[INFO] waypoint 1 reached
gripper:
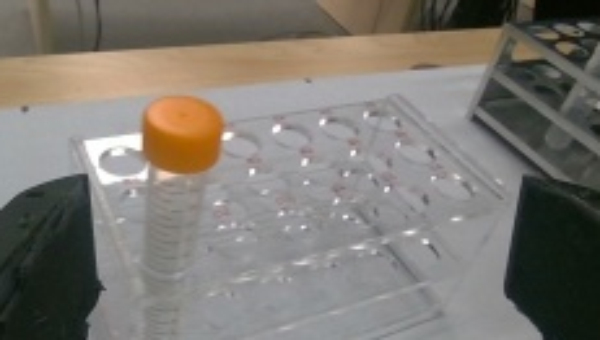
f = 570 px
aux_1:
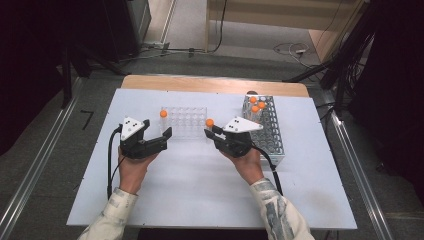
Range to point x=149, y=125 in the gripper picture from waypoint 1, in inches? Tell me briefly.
5.4 inches.
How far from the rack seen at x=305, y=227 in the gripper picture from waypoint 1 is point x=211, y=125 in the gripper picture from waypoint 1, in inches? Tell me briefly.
Approximately 2.7 inches.
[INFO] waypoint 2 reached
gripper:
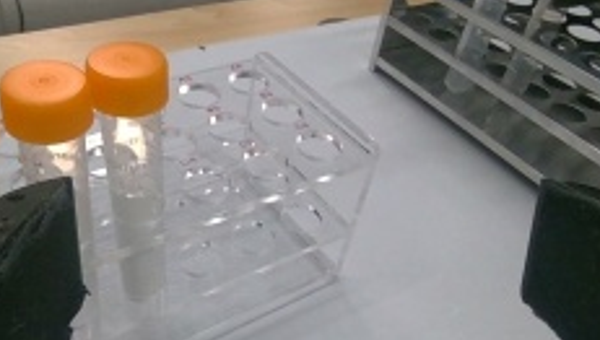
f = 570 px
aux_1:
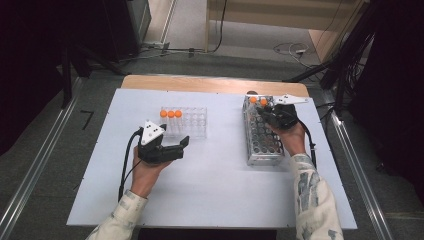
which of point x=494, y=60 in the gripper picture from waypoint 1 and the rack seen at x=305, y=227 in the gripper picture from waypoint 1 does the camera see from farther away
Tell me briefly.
Point x=494, y=60 in the gripper picture from waypoint 1 lies farther out.
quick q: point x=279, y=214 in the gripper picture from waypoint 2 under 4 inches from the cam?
No
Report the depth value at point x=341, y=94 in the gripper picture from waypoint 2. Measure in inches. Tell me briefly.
About 14.9 inches.
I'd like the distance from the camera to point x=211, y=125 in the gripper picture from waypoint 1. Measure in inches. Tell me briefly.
Looks like 5.6 inches.
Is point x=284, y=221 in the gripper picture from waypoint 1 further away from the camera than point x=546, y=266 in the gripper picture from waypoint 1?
Yes
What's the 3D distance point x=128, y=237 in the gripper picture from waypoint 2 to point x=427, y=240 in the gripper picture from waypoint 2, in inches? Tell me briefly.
It's about 6.5 inches.
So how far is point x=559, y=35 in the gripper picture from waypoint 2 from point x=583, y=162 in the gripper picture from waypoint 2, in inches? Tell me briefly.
About 2.7 inches apart.
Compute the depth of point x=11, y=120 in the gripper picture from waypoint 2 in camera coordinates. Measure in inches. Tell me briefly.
Its depth is about 4.9 inches.
